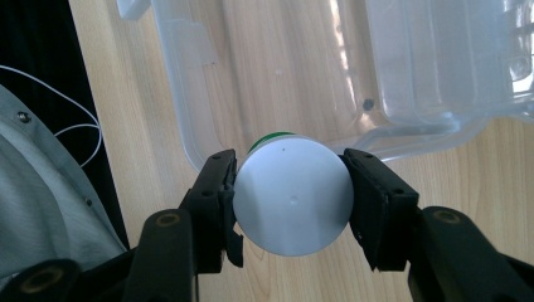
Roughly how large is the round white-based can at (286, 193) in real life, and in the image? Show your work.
True size ≈ 3.8 cm
Opposite edges: (239, 170), (346, 223)
Size in pixels = √((346 - 239)² + (223 - 170)²) = 119 px
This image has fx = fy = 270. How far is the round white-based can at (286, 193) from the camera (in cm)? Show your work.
Depth = focal length · true size / size in pixels = 270 · 3.8 / 119 = 8.6 cm
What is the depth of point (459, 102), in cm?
26.9
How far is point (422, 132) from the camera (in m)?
0.269
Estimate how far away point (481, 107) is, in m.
0.271
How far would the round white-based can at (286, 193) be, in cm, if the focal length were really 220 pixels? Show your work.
Depth = focal length · true size / size in pixels = 220 · 3.8 / 119 = 7.0 cm
